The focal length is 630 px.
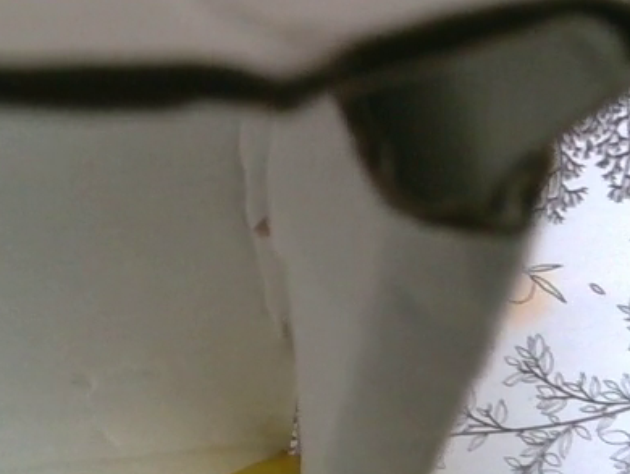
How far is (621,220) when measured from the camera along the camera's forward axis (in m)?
0.127

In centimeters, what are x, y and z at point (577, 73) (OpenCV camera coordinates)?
(4.9, -3.0, 11.7)

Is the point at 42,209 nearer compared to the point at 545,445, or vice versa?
the point at 42,209

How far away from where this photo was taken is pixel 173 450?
4.63 inches

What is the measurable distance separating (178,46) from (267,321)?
5.1cm

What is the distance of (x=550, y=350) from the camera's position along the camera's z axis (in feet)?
0.418

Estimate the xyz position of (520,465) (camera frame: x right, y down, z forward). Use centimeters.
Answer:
(4.2, 4.7, 12.9)

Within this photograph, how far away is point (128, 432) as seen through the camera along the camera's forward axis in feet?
0.380

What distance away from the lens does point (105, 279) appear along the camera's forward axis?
0.111 m

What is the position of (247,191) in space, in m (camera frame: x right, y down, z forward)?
(-0.012, -0.008, 0.112)

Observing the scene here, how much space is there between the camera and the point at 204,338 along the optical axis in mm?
116

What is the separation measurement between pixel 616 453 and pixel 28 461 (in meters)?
0.118

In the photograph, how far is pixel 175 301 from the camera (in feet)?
0.373

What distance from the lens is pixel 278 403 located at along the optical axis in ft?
0.394

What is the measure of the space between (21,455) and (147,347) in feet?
0.100

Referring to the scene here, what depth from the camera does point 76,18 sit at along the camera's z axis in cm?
9.3

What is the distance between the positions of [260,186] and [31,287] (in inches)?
1.72

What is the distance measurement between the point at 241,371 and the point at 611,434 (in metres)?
0.079

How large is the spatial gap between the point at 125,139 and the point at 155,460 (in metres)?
0.059
